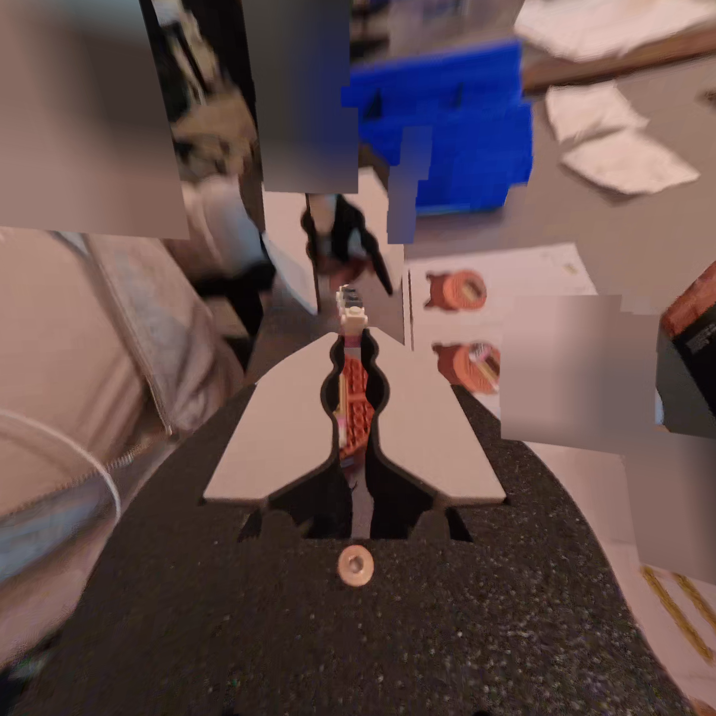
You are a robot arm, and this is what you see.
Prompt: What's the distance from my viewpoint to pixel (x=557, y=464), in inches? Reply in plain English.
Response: Relative to the camera, pixel (x=557, y=464) sits at a depth of 8.2 inches.

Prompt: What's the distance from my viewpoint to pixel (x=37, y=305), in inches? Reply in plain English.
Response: Relative to the camera, pixel (x=37, y=305) sits at a depth of 6.8 inches.

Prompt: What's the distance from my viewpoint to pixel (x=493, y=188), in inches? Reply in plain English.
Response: Relative to the camera, pixel (x=493, y=188) sits at a depth of 13.3 inches.

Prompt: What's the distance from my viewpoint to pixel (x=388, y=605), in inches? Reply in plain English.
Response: Relative to the camera, pixel (x=388, y=605) sits at a depth of 1.8 inches.

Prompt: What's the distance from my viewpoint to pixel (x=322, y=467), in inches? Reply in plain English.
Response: Relative to the camera, pixel (x=322, y=467) sits at a depth of 2.7 inches.

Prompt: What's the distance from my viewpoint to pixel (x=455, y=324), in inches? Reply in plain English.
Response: Relative to the camera, pixel (x=455, y=324) sits at a depth of 11.3 inches.

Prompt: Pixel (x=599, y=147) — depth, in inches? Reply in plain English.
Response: The z-distance from the camera to pixel (x=599, y=147) is 14.7 inches.

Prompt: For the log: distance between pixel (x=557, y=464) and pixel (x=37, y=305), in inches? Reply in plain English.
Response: A string stretched from pixel (x=557, y=464) to pixel (x=37, y=305) would measure 13.4 inches.

